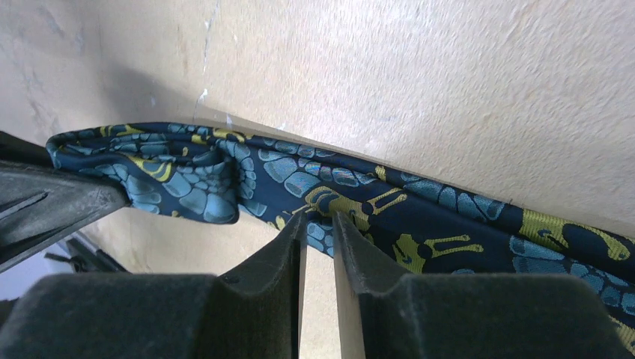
Determine whether point (356, 178) is located at a distance greater than 6.8 inches from the camera. Yes or no?
No.
Compare the depth of point (533, 225) and point (184, 99). Which is farther?
Seen from the camera, of point (533, 225) and point (184, 99) the further one is point (184, 99).
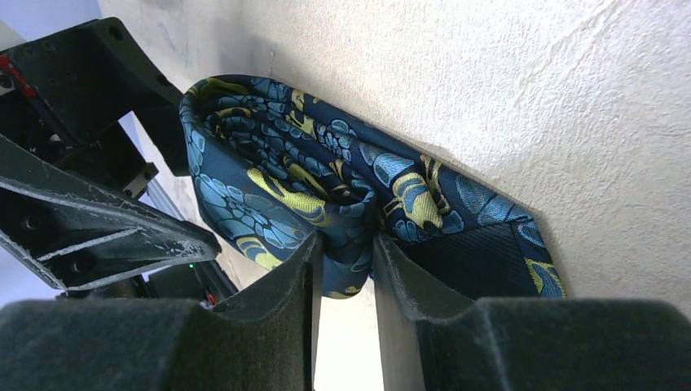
Determine whether point (600, 270) is located at a distance greater than 7.1 inches from the camera. Yes or no?
No.
Compare the depth of point (310, 145) and point (385, 338). Which is farther?
Seen from the camera, of point (310, 145) and point (385, 338) the further one is point (310, 145).
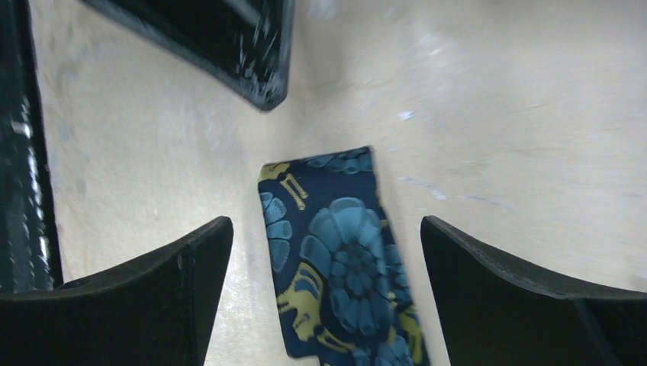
Determine whether point (551, 52) is located at a distance greater than 6 inches from the camera. Yes or no?
Yes.
Compare the depth of point (526, 264) and point (129, 62). Which is farther?
Seen from the camera, of point (526, 264) and point (129, 62) the further one is point (129, 62).
